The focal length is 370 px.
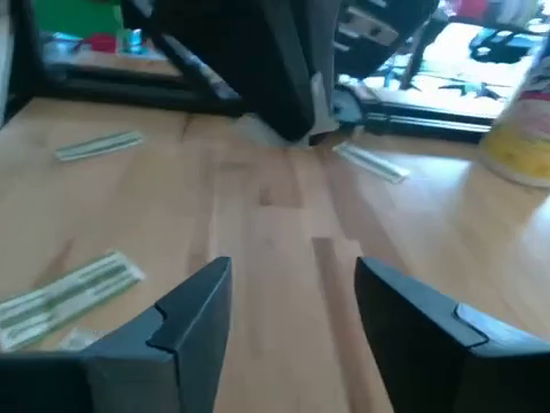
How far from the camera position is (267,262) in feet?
0.973

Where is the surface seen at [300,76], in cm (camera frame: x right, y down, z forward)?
(0.8, -4.0, 11.5)

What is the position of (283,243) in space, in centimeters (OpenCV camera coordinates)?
(0.7, 3.2, 31.6)

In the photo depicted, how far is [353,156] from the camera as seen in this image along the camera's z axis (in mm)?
457

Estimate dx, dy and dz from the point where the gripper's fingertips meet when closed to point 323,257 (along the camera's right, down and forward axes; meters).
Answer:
(0.033, 0.024, 0.203)

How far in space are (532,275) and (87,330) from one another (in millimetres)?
364

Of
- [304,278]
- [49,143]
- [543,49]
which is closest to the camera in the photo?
[304,278]

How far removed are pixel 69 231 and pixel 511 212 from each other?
44.2cm

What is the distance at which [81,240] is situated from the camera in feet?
0.925

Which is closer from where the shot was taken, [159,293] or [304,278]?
[159,293]

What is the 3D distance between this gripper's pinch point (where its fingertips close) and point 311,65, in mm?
66

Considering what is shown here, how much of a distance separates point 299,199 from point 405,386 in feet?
0.971

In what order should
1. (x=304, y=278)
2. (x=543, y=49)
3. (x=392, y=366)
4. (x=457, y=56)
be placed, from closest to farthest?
1. (x=392, y=366)
2. (x=304, y=278)
3. (x=543, y=49)
4. (x=457, y=56)

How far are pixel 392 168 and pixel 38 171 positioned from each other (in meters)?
0.378

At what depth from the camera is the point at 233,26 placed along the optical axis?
126mm

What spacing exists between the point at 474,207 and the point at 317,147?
0.619 ft

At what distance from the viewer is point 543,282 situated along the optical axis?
1.090ft

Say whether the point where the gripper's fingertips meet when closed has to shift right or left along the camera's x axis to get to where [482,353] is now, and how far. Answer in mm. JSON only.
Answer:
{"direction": "right", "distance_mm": 25}

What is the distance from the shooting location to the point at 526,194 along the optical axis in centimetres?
45.2

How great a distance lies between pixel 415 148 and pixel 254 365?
1.254 ft

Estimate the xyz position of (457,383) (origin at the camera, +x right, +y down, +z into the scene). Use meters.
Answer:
(0.030, 0.029, 0.062)

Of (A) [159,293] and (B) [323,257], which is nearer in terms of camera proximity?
(A) [159,293]

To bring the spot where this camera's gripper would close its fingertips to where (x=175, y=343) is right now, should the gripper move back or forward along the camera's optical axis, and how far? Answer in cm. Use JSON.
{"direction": "back", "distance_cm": 5.1}

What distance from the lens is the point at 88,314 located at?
0.234m

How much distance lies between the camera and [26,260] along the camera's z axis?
0.258m

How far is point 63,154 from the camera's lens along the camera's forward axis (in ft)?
1.196

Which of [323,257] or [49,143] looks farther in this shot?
[49,143]
